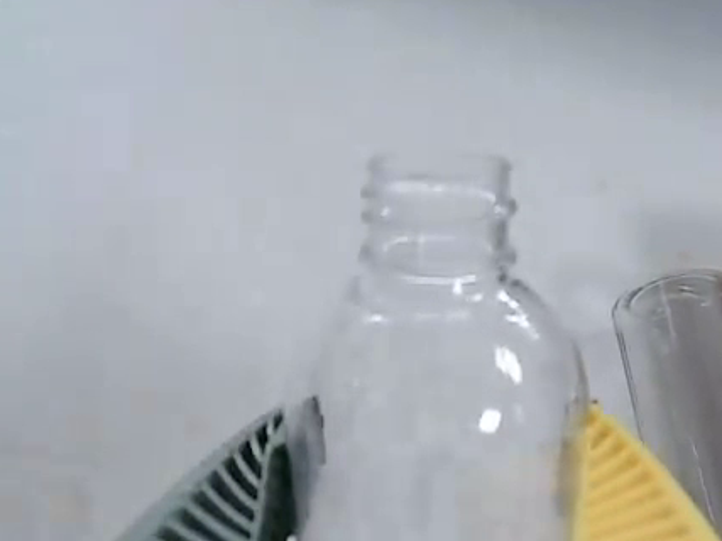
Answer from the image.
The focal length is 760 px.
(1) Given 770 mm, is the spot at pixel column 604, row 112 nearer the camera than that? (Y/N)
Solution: Y
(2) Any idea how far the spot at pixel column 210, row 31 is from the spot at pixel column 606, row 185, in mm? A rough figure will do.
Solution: 169
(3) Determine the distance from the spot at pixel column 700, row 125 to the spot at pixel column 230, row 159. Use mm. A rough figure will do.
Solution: 191
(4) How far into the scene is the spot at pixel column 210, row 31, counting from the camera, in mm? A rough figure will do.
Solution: 316
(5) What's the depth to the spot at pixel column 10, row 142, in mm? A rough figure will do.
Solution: 277
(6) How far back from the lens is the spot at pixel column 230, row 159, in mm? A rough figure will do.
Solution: 282
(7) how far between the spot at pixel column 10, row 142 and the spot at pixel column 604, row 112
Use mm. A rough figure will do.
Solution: 225
